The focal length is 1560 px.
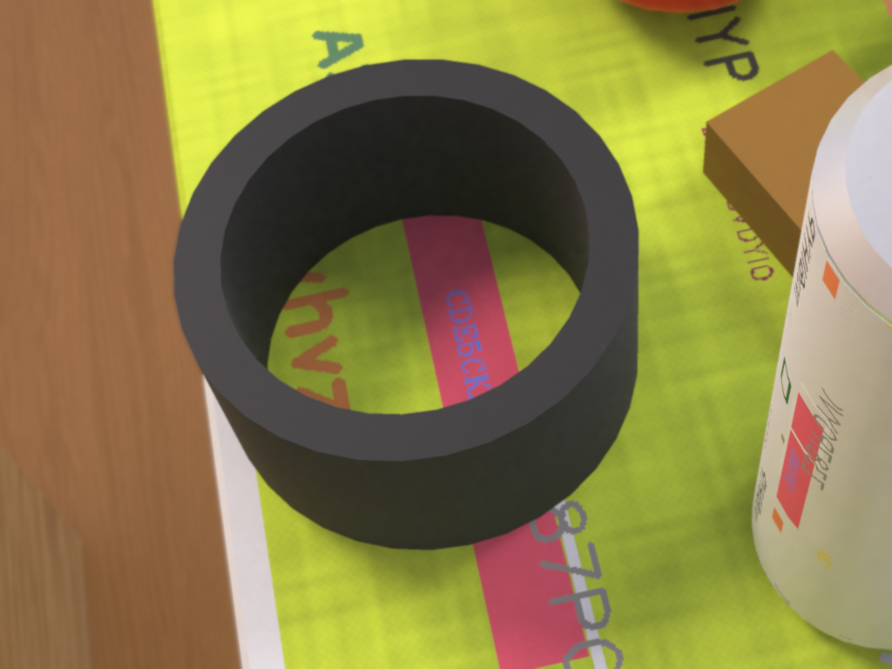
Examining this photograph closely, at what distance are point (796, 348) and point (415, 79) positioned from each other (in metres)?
0.125

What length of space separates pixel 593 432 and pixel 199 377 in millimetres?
986

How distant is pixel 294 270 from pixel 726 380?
103mm

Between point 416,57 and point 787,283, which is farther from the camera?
point 416,57

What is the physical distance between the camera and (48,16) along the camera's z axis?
1487 mm

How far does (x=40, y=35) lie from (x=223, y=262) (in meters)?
1.231

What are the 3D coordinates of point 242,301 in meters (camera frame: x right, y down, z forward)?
(-0.044, -0.007, 0.340)

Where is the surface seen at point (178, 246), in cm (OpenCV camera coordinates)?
(-5.6, -1.8, 32.4)

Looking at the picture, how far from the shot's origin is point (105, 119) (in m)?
1.420

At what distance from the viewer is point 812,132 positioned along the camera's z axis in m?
0.353

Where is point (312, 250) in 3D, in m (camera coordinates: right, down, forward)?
(-0.032, -0.020, 0.370)

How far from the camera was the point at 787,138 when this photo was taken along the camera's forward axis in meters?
0.353

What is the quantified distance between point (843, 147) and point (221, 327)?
141 mm

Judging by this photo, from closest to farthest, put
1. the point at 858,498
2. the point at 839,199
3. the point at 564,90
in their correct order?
1. the point at 839,199
2. the point at 858,498
3. the point at 564,90

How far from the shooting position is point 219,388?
307mm

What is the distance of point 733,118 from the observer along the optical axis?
357 mm

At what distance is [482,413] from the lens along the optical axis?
0.979 ft

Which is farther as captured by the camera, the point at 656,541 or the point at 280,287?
the point at 280,287

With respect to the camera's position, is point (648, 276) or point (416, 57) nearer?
point (648, 276)

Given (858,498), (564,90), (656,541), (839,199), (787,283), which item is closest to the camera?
(839,199)

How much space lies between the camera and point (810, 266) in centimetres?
22.5

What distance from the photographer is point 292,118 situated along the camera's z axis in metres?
0.336

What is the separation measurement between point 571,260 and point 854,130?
14.2 centimetres
